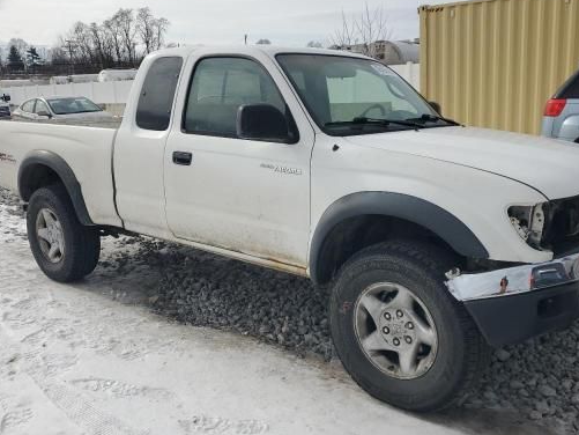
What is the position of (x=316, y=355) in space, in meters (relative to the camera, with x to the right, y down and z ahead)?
(0.17, 0.87, 3.86)

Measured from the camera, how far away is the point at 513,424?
9.99 ft

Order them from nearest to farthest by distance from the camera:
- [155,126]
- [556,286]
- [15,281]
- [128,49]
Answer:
[556,286] < [155,126] < [15,281] < [128,49]

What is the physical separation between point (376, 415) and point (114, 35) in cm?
5691

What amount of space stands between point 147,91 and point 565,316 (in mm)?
3182

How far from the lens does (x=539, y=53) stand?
31.7ft

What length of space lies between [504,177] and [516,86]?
26.3 ft

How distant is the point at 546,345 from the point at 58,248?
12.9ft

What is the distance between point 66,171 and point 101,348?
5.48 ft

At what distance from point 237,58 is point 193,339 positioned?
188cm

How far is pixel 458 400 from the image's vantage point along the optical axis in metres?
3.00

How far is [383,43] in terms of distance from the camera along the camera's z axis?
16.3m

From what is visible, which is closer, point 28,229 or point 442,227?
point 442,227

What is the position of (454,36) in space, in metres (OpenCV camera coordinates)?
(2.86, -3.13, 10.53)

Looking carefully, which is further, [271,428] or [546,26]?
[546,26]

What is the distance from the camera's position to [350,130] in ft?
11.6

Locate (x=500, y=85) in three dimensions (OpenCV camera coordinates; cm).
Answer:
(355, -222, 1021)

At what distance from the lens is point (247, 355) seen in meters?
3.87

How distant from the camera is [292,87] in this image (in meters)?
3.62

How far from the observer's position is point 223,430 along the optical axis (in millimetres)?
3008

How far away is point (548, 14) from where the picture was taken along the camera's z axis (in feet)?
31.1

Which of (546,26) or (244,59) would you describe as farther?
(546,26)

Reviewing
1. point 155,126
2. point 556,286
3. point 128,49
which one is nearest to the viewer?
point 556,286
